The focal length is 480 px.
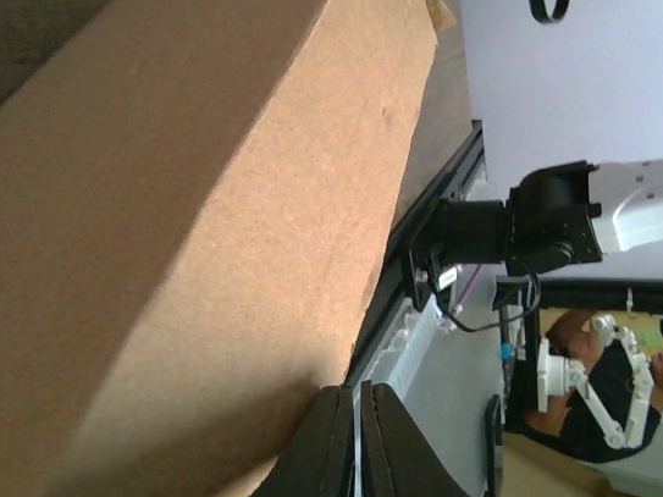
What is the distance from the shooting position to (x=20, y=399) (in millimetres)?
64

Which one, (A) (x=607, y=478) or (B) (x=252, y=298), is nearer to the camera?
(B) (x=252, y=298)

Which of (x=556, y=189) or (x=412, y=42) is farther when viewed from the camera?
(x=556, y=189)

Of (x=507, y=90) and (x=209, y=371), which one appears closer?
(x=209, y=371)

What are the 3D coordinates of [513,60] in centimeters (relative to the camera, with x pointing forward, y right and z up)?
(65.5, 25.7, 26.6)

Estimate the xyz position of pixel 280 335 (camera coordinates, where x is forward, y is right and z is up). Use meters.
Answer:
(0.088, -0.009, -0.016)

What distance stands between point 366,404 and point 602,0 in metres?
0.698

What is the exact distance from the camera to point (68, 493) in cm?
5.9

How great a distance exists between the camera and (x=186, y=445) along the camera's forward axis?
70 mm

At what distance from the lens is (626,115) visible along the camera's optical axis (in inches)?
24.90

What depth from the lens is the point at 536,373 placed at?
1.379 m

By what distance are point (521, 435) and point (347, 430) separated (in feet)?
5.325

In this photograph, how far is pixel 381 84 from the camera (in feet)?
0.411

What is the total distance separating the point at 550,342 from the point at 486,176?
97.2cm

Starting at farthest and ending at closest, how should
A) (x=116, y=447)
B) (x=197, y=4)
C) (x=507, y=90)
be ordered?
1. (x=507, y=90)
2. (x=197, y=4)
3. (x=116, y=447)

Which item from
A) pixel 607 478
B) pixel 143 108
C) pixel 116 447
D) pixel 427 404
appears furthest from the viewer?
pixel 607 478

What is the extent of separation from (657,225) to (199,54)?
0.373 meters

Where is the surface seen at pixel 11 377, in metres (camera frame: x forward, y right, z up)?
(0.067, -0.043, -0.017)

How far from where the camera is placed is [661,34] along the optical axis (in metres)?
0.573

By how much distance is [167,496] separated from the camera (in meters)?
0.069

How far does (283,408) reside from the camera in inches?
3.51

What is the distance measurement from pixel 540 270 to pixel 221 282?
0.390 m
